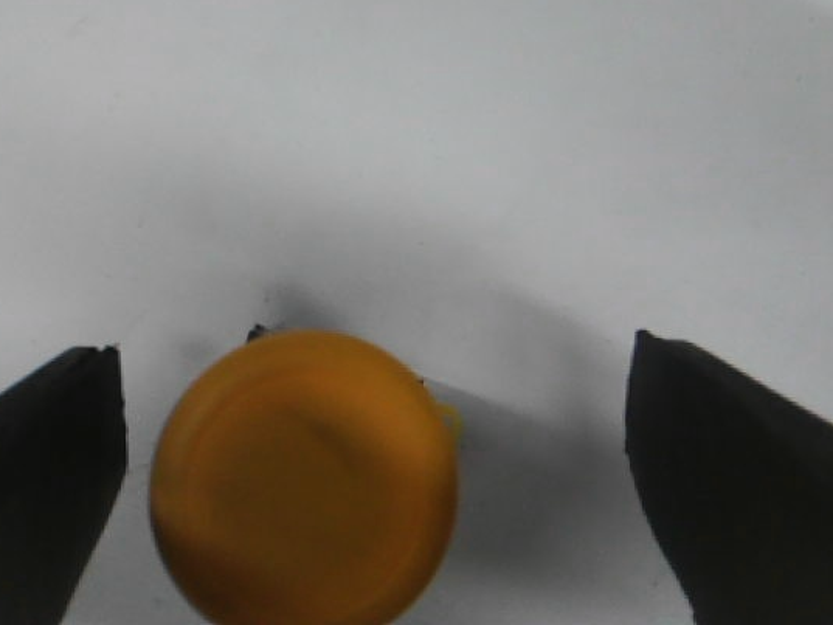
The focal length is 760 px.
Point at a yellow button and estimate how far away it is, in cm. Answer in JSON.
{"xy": [303, 484], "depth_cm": 9.3}
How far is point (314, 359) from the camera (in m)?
0.096
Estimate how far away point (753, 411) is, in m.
0.083
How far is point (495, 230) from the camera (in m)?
0.176
